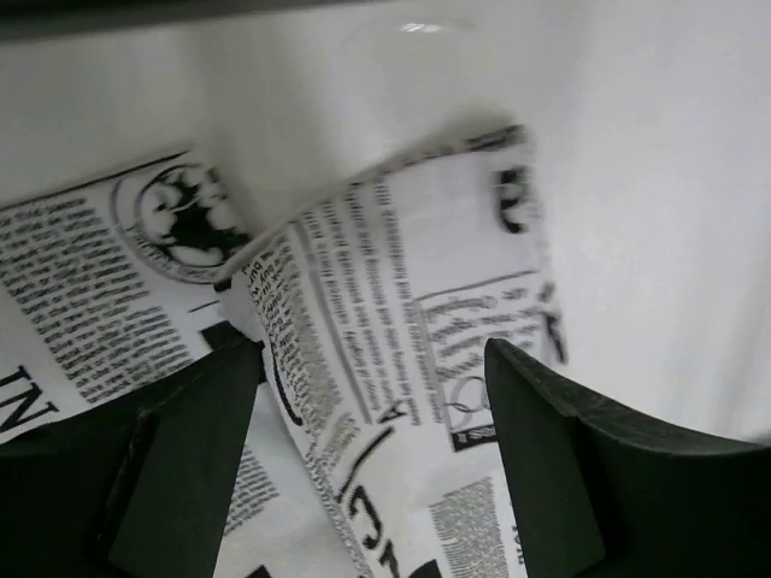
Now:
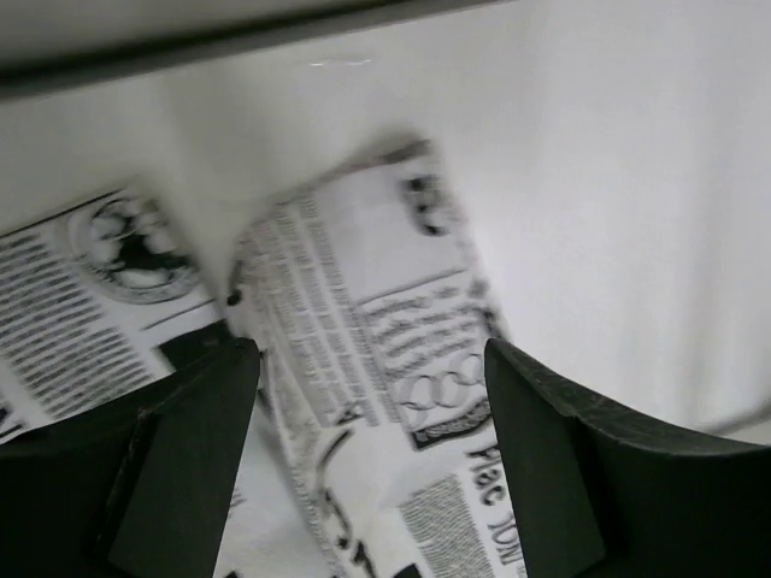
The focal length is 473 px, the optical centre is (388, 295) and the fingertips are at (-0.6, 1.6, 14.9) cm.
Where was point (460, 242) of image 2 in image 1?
[539, 242]
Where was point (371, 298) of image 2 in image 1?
[434, 293]
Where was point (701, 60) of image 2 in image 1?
out of view
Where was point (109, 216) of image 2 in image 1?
[166, 184]
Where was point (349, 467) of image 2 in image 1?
[387, 466]
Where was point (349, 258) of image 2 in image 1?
[419, 251]
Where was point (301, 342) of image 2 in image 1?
[355, 335]
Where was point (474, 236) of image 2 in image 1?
[550, 236]
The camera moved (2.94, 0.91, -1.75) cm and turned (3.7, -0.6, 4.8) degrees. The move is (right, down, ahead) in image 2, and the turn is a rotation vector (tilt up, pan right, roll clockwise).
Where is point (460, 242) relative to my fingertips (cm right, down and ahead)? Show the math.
Same point in image 1: (539, 242)
Lens distortion: small
Without the rotation = (539, 242) rotated by (-3.7, 0.6, -4.8) degrees = (540, 260)
Disparity in x = 540 − 460 = 80 px
Pixels from centre = 540 − 388 = 152 px
Depth = (focal length × move right − pixels from centre × move ahead) / disparity = (473 × 2.94 − 152 × (-1.75)) / 80 = (1390.62 − (-266)) / 80 = 1656.62 / 80 = 20.7 cm
Right of the camera = (x − centre x) × depth / focal length = (460 − 388) × 20.7 / 473 = 3.2 cm
Down from the camera = (y − centre y) × depth / focal length = (242 − 295) × 20.7 / 473 = -2.3 cm
Offset = (right, down, depth) − fingertips = (3.2, -2.3, 20.7) − (-0.6, 1.6, 14.9) = (3.8, -3.9, 5.8) cm
Between the fingers? no
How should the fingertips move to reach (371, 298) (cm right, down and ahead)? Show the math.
Same point in image 1: (434, 293)
Lens distortion: small
Without the rotation = (434, 293) rotated by (-3.7, 0.6, -4.8) degrees = (440, 319)
Disparity in x = 440 − 371 = 69 px
Pixels from centre = 440 − 388 = 52 px
Depth = (focal length × move right − pixels from centre × move ahead) / disparity = (473 × 2.94 − 52 × (-1.75)) / 69 = (1390.62 − (-91)) / 69 = 1481.62 / 69 = 21.5 cm
Right of the camera = (x − centre x) × depth / focal length = (371 − 388) × 21.5 / 473 = -0.8 cm
Down from the camera = (y − centre y) × depth / focal length = (298 − 295) × 21.5 / 473 = 0.1 cm
Offset = (right, down, depth) − fingertips = (-0.8, 0.1, 21.5) − (-0.6, 1.6, 14.9) = (-0.2, -1.5, 6.6) cm
Between the fingers? no
